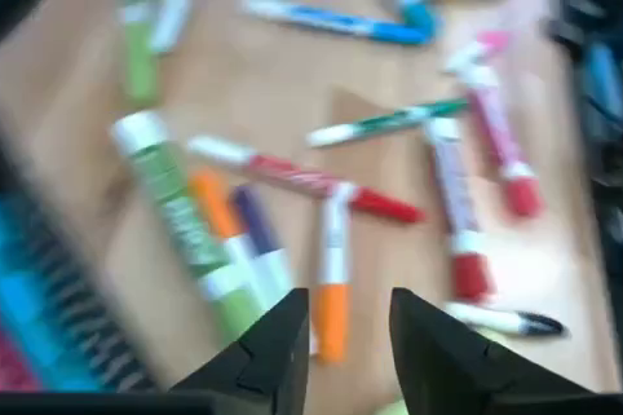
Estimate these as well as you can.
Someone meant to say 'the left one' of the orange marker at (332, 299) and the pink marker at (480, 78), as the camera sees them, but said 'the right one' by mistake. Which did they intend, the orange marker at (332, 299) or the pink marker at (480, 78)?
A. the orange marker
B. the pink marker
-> A.
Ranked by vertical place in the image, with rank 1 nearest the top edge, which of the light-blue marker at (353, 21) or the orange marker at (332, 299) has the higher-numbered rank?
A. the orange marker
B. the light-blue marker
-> A.
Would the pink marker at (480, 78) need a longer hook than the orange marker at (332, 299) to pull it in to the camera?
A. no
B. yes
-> B.
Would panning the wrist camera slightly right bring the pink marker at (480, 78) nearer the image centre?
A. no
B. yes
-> B.
